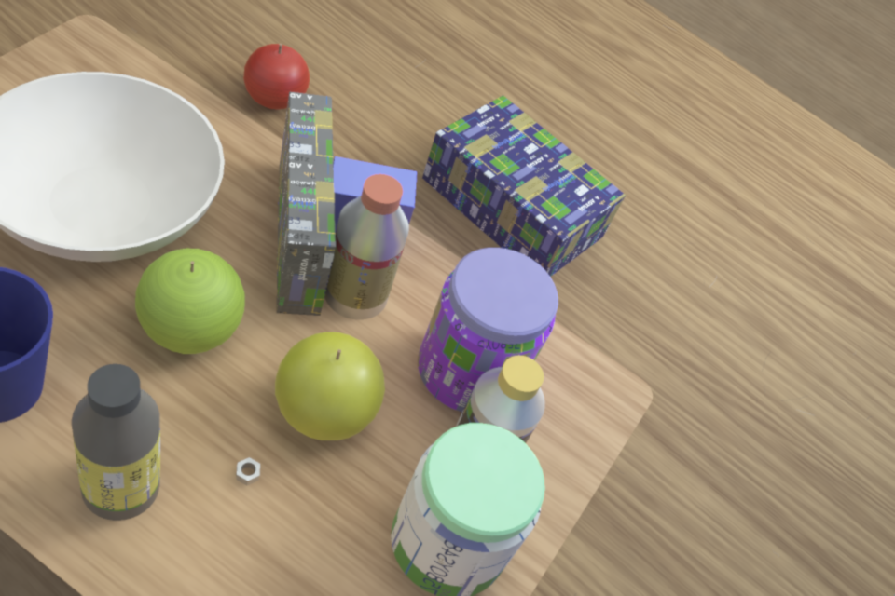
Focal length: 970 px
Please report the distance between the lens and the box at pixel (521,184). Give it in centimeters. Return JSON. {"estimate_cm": 86.8}
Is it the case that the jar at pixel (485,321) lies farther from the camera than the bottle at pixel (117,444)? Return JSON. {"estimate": true}
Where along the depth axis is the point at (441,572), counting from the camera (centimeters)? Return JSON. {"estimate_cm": 64.9}
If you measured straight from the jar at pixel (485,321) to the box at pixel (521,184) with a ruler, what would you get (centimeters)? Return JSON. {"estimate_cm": 21.3}
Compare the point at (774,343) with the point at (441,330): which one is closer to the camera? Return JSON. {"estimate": "point at (441,330)"}
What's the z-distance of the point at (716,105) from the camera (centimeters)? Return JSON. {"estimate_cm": 111.2}
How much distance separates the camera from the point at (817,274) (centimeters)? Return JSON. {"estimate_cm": 98.0}
